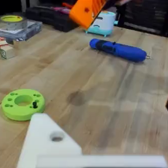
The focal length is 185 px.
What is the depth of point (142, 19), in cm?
178.5
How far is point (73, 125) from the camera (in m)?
0.380
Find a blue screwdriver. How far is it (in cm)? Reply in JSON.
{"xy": [118, 50], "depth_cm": 63.7}
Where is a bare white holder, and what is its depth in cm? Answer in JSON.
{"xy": [47, 143], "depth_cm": 12.9}
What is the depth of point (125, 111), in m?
0.432
